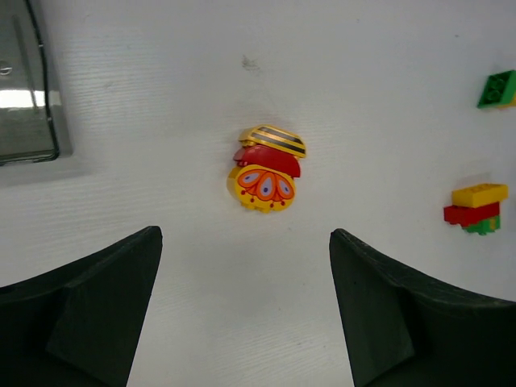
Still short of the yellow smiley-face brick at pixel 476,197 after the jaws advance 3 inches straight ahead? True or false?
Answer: true
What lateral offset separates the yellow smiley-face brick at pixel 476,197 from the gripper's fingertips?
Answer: It comes to 284 millimetres to the right.
